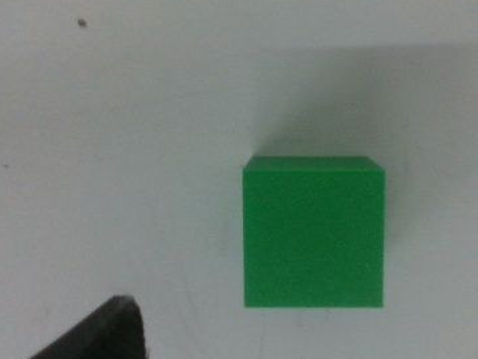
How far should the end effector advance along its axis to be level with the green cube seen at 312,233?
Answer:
0.083 m
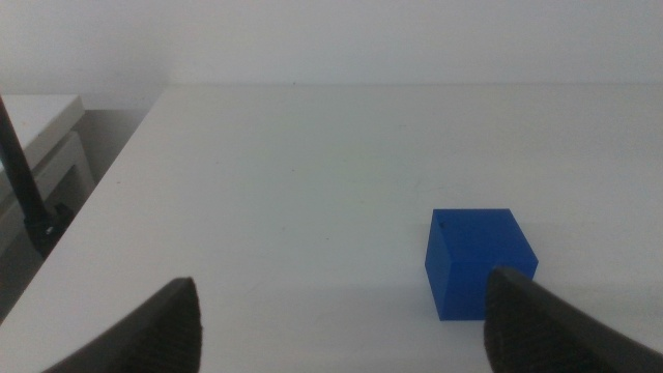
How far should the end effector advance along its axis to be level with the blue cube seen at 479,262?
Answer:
0.133 m
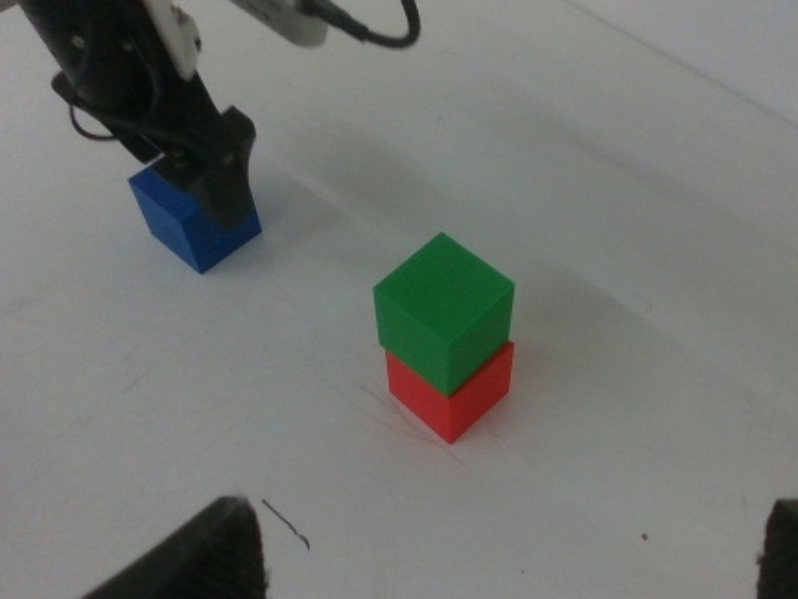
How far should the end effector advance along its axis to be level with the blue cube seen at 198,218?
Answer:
0.394 m
